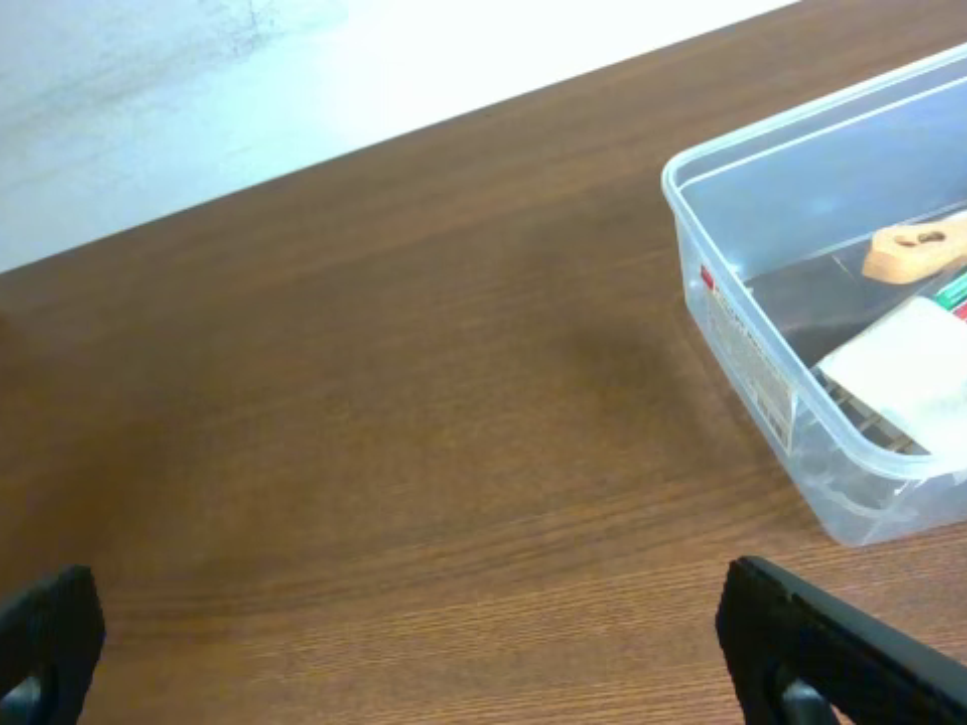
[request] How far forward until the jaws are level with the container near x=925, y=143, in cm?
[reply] 27.6 cm.
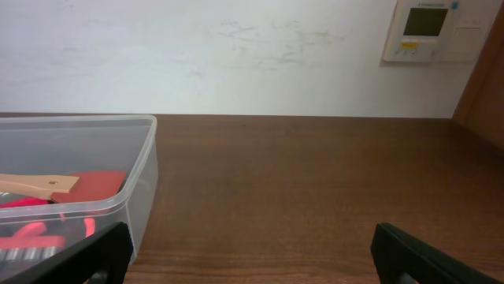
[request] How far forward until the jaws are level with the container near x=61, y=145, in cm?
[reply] 25.2 cm.
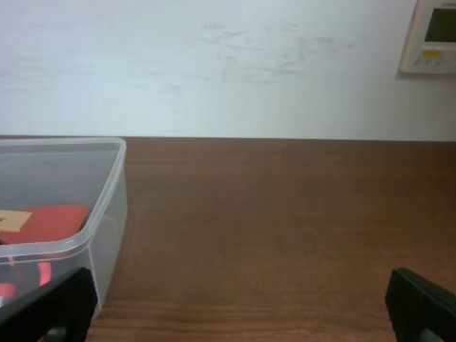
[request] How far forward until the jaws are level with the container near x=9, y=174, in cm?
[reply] 25.2 cm.
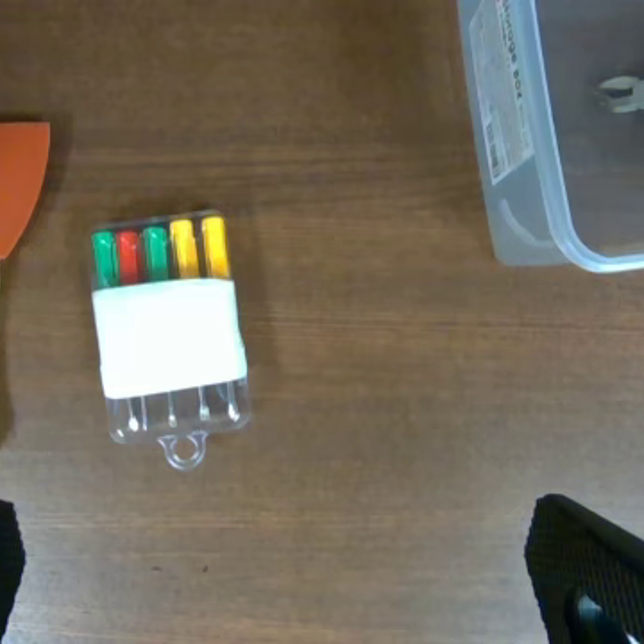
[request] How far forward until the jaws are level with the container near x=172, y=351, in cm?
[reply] 17.7 cm.
